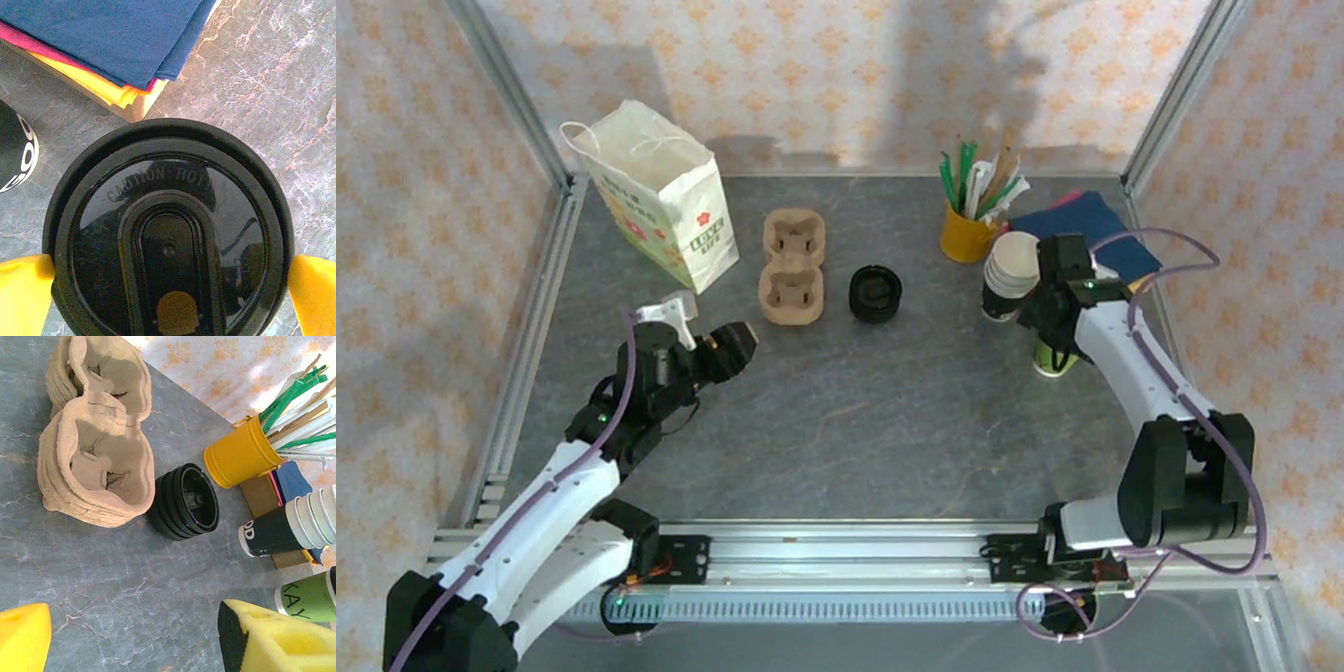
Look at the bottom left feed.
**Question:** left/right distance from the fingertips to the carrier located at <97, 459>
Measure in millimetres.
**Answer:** 38 millimetres left

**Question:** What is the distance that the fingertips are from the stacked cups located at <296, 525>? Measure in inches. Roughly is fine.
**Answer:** 17 inches

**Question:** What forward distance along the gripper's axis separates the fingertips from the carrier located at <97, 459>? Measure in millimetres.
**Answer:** 220 millimetres

